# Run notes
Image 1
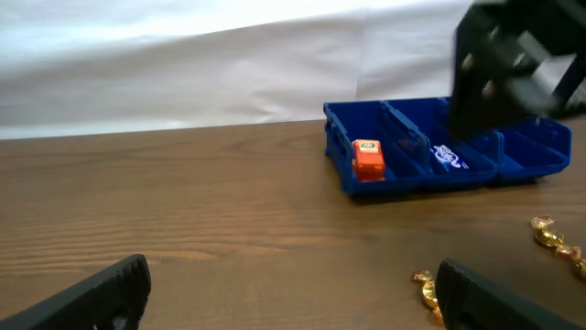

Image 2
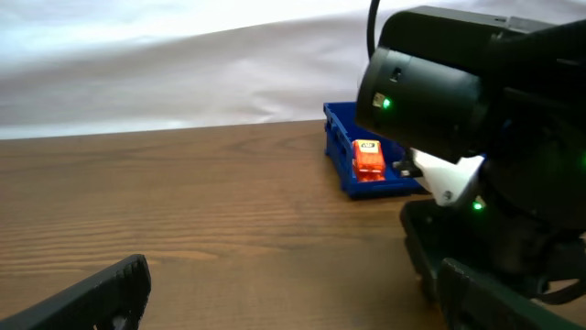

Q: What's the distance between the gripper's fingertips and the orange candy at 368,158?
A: 33.5 cm.
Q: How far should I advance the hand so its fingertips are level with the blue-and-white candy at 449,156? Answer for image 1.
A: 34.5 cm.
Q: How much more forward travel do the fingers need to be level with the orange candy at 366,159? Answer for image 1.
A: 30.5 cm.
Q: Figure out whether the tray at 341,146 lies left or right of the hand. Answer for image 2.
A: Right.
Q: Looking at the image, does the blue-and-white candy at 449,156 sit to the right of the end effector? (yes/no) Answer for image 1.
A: Yes.
